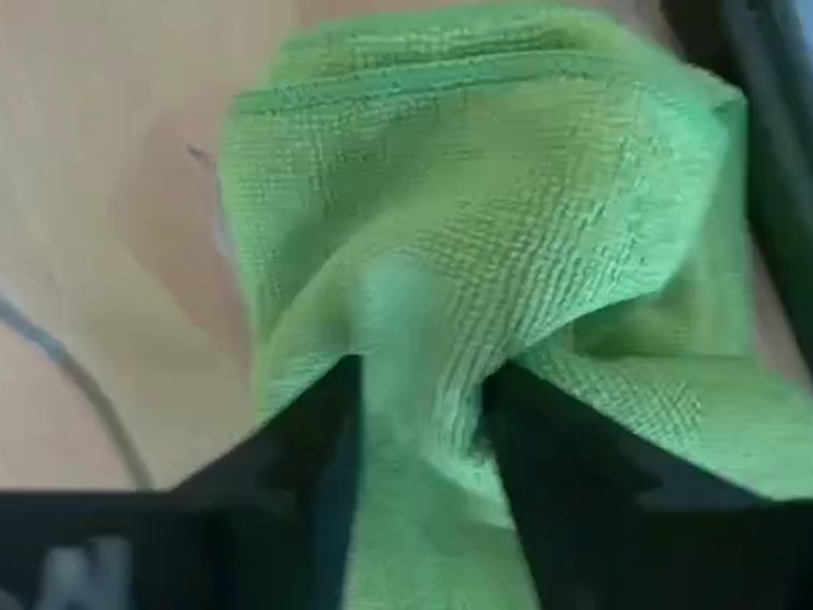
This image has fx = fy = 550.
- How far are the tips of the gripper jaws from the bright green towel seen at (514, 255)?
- ~33 mm
